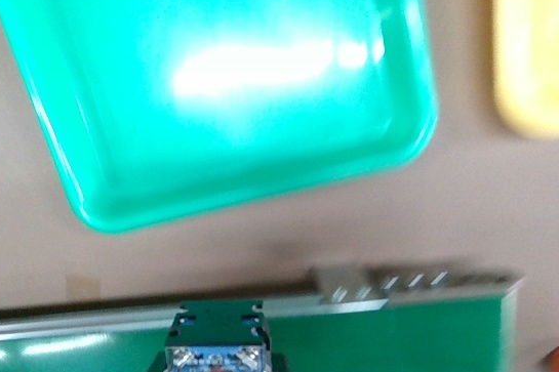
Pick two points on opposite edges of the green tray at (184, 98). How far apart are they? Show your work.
Physical size ~ 26.0 cm
Edges: (35, 109), (436, 109)
Size in the image = 436 - 35 = 401 px
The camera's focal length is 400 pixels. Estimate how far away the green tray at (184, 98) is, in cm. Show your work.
Distance = focal length * physical size / size in the image = 400 * 26.0 / 401 = 25.9 cm
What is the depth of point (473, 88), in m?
0.26
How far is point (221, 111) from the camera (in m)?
0.28
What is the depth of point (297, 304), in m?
0.25
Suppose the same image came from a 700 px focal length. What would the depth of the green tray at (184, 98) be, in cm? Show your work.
Distance = focal length * physical size / size in the image = 700 * 26.0 / 401 = 45.4 cm
